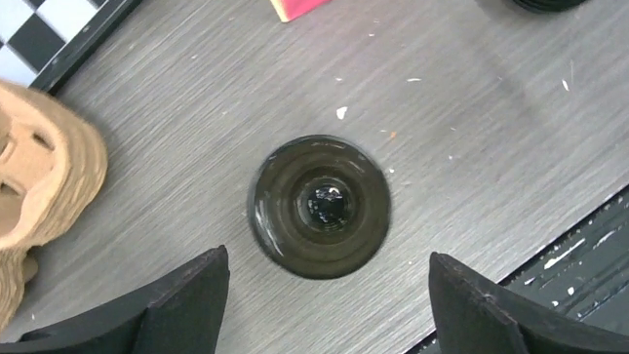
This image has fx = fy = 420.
Am I, at my fingertips, closer than 30 in to the brown pulp cup tray at pixel column 14, row 156?
Yes
